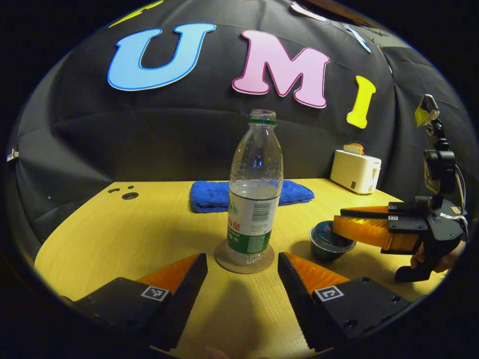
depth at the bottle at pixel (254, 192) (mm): 156
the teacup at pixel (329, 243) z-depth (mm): 181
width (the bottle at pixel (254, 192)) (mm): 54
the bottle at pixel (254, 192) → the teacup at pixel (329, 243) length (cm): 14.2
